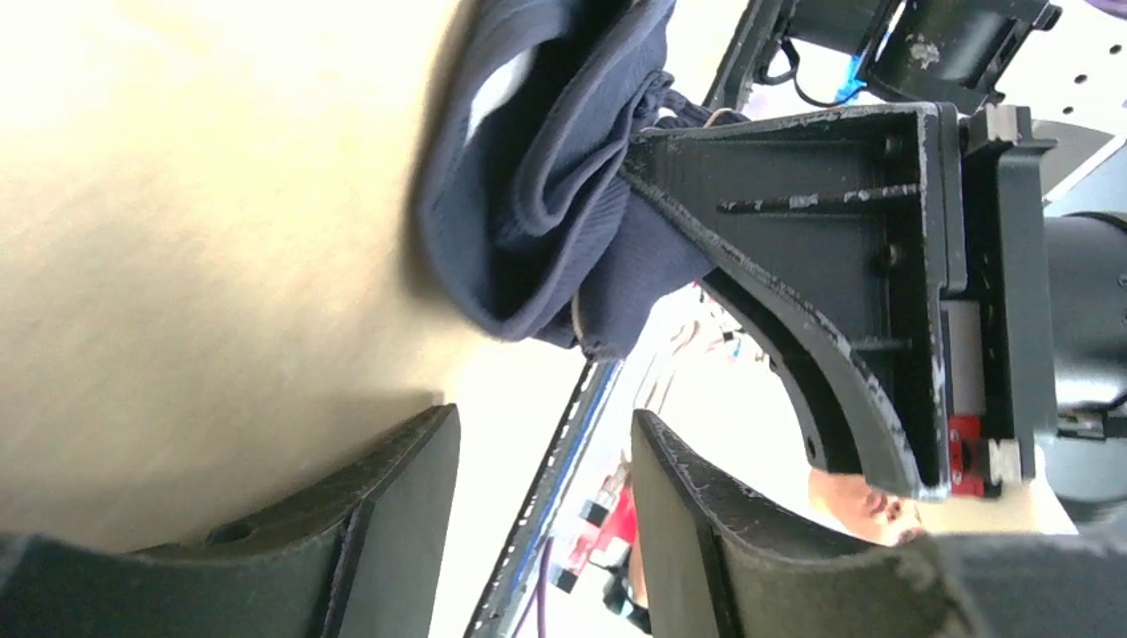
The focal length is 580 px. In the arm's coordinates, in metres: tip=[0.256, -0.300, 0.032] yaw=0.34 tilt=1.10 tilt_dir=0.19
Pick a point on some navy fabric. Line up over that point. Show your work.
Navy fabric: pixel (557, 255)
Going straight down, the gripper lands at: (464, 378)
Offset right in the picture ≈ 0.024 m
Offset up in the picture ≈ 0.034 m
Picture right, in the arm's axes = (cos(yaw), sin(yaw)) = (cos(0.34), sin(0.34)) = (0.943, 0.333)
Picture up, in the arm's axes = (-sin(yaw), cos(yaw)) = (-0.333, 0.943)
Move = offset right × picture right + offset up × picture up = 0.024 × (0.943, 0.333) + 0.034 × (-0.333, 0.943) = (0.011, 0.040) m
Target = tip + move = (0.256, -0.300) + (0.011, 0.040) = (0.267, -0.260) m
Distance to move = √(0.011² + 0.040²) = 0.041 m
Lined up already (within 0.02 m)? 0.041 ≥ 0.02, so no
